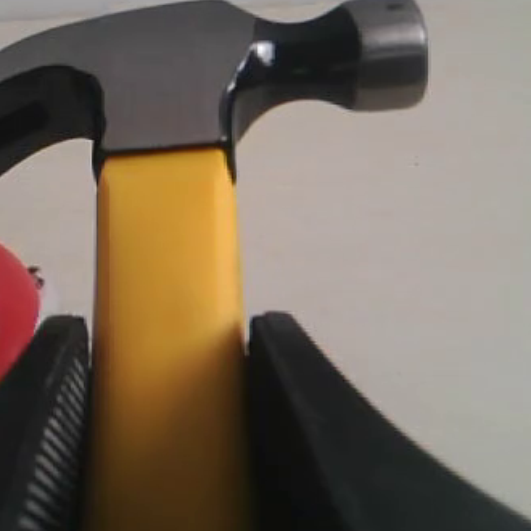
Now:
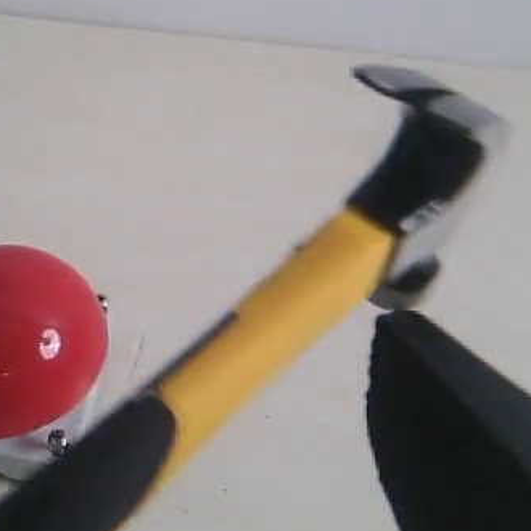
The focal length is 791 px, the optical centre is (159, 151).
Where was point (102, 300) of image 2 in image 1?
[34, 272]
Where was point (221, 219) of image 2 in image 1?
hidden
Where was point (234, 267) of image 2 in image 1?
hidden
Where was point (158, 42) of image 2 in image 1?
hidden
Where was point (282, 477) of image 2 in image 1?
hidden
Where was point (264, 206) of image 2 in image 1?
hidden
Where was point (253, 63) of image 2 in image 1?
hidden
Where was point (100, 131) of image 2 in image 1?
hidden
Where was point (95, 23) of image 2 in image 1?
[30, 18]
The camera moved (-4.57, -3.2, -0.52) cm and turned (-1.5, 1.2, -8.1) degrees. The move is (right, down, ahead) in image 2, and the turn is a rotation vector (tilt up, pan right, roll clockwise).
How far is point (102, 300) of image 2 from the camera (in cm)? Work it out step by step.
Match in image 1: (34, 272)
Lens distortion: small
Corrected for the turn = (34, 272) rotated by (1.5, -1.2, 8.1) degrees = (3, 231)
Shift in x = 3 − 102 = -99 px
Pixels from centre = 3 − 159 = -156 px
Depth = (focal length × move right − pixels from centre × move ahead) / shift = (791 × (-4.57) − (-156) × (-0.52)) / (-99) = (-3614.87 − 81.12) / (-99) = -3695.99 / (-99) = 37.3 cm
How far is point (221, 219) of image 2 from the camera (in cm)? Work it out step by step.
Match in image 1: hidden, so can't triangulate
Depth ≈ 46.4 cm
